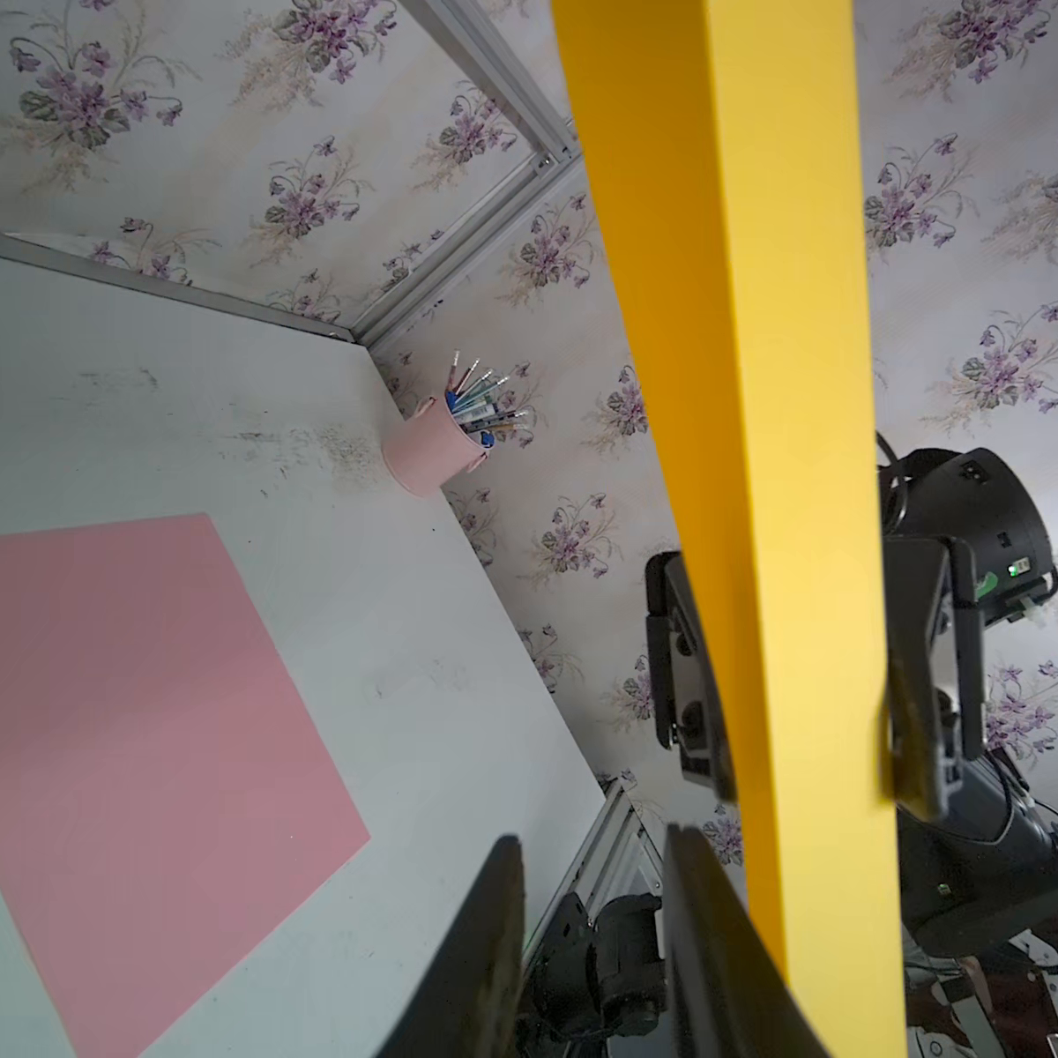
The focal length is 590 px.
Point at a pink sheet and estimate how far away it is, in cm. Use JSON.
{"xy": [129, 747], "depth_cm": 38.4}
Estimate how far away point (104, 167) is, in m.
0.512
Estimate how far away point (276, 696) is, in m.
0.487
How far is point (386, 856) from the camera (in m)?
0.502
